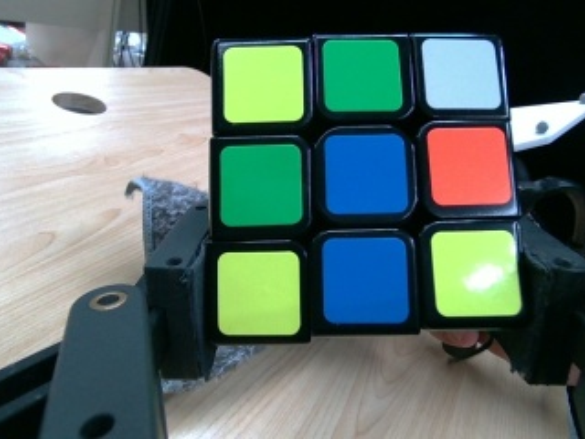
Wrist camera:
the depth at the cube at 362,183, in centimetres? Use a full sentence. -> The camera sees the cube at 362,183 at a depth of 8.2 cm.
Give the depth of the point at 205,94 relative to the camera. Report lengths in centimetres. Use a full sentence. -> From the viewpoint of this photo, the point at 205,94 is 55.5 cm away.
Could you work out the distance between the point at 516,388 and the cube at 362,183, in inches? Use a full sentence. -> The actual distance between the point at 516,388 and the cube at 362,183 is close to 11.6 in.
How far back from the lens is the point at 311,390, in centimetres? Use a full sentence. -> Measured from the camera, the point at 311,390 is 23.1 cm away.
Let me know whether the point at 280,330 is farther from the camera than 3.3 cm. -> Yes.
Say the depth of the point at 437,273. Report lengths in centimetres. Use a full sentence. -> From where the picture was taken, the point at 437,273 is about 7.7 cm away.
